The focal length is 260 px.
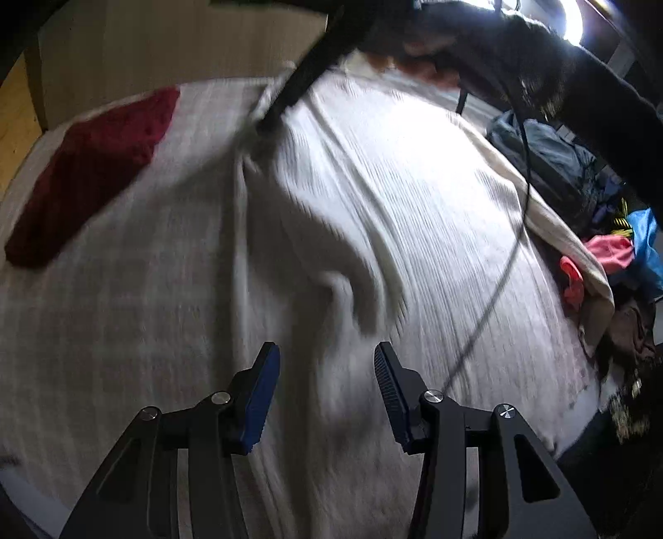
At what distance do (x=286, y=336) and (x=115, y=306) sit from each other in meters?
0.140

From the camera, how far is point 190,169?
21.1 centimetres

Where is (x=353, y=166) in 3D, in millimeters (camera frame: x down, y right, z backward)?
(-115, 25, -243)

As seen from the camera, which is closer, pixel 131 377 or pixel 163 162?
pixel 131 377

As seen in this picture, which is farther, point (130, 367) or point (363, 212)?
point (363, 212)

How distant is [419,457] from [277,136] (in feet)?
1.014

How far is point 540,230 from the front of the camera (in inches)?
10.70

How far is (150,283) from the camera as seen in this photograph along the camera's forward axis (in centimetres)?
16.0

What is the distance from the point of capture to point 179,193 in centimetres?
19.7

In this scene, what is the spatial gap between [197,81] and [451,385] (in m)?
0.525

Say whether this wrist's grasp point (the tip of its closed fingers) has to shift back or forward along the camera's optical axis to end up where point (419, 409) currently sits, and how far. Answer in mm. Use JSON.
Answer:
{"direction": "back", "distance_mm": 54}

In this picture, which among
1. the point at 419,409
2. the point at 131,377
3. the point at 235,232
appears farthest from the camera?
the point at 235,232

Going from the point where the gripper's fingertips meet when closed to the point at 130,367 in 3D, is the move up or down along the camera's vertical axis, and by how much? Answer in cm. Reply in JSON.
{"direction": "down", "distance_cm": 2.8}

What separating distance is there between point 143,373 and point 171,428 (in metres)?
0.105

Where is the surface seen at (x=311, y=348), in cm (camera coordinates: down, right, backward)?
(4.4, -1.1, -15.8)

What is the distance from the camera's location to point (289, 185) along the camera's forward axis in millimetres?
205

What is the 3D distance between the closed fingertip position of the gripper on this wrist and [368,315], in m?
0.054

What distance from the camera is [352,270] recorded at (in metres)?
0.185

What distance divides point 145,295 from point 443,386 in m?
0.233

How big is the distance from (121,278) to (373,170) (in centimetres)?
25.9

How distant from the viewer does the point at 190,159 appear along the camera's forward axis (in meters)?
0.216

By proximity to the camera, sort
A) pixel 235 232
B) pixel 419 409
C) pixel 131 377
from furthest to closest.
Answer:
pixel 235 232
pixel 131 377
pixel 419 409

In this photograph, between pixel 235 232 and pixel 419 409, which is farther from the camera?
pixel 235 232

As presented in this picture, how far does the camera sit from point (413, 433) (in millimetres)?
67

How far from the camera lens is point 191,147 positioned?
223mm

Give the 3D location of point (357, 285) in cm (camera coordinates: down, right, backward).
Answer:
(0.5, 2.1, -18.2)

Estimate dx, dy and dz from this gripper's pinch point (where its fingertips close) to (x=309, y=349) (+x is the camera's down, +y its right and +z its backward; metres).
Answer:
(0.010, -0.012, -0.027)
